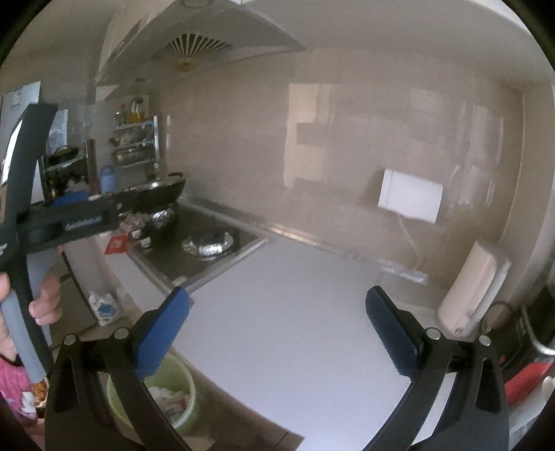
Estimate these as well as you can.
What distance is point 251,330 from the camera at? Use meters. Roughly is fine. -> 0.43 m
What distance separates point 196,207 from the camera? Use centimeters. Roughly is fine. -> 106 cm
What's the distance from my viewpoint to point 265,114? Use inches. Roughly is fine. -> 28 in
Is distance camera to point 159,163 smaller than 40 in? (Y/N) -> N
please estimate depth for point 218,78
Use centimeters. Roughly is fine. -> 77 cm
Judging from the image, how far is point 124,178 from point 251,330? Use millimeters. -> 1356 mm
